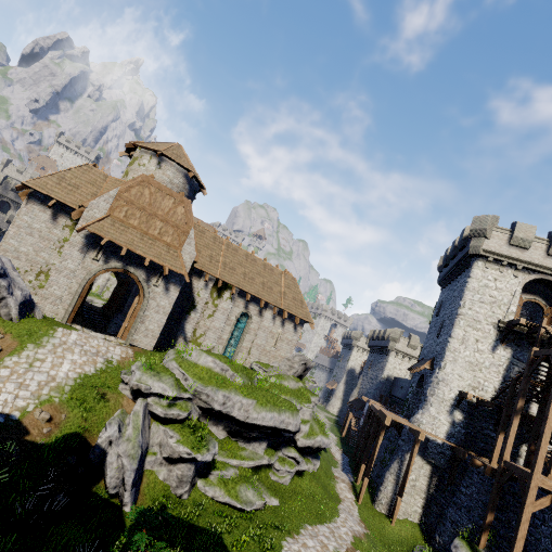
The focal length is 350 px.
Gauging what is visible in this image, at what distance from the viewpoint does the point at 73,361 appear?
47.1 ft

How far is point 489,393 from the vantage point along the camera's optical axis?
81.5 ft

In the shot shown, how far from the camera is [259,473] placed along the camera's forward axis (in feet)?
59.5

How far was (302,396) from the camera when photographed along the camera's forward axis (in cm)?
2286

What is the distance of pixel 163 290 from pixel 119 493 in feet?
35.9

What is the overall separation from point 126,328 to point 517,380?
22.9 metres

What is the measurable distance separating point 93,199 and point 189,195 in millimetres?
7775

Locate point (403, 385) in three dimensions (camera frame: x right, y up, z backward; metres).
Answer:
(16.46, -14.13, -44.92)

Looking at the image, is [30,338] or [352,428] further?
[352,428]

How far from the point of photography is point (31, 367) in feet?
42.7

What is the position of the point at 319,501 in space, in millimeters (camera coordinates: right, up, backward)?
(2422, -12673, -19397)

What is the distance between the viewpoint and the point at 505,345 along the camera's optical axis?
83.6ft

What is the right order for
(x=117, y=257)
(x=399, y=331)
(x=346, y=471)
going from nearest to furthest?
(x=117, y=257), (x=346, y=471), (x=399, y=331)

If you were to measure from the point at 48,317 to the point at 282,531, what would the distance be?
15037 mm

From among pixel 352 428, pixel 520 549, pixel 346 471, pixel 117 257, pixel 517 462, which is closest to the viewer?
pixel 520 549

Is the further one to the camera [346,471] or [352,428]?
[352,428]

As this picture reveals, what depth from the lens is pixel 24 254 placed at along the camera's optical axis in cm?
1928

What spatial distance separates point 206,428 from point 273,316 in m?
12.6

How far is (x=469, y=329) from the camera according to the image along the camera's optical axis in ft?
86.0

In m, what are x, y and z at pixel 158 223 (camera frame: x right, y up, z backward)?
(-6.85, 3.03, -20.15)

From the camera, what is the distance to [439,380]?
83.8 ft

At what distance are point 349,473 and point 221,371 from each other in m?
19.2

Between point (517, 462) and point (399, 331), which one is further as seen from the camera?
point (399, 331)
